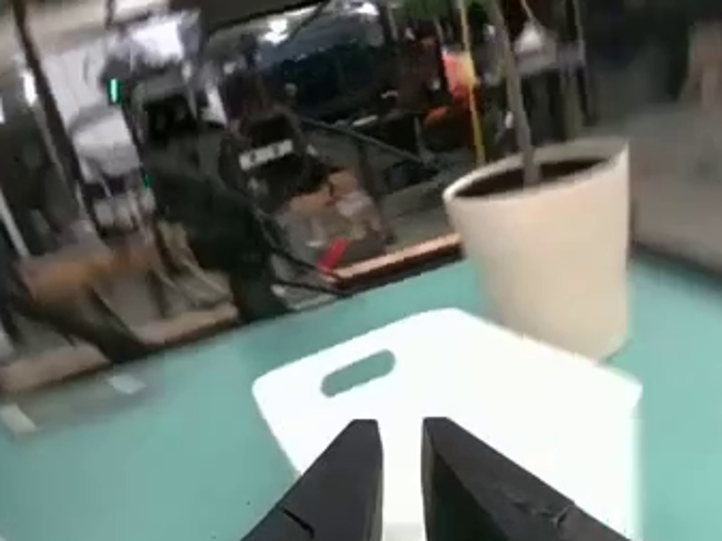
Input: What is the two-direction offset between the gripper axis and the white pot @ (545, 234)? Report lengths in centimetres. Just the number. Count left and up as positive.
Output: (-11.7, -4.0)
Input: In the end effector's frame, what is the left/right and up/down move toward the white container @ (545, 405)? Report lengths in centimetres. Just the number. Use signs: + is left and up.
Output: (-9.1, -10.3)
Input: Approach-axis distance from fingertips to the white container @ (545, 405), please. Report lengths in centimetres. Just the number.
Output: 22.8
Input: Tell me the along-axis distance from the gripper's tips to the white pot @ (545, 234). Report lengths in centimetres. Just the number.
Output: 35.0
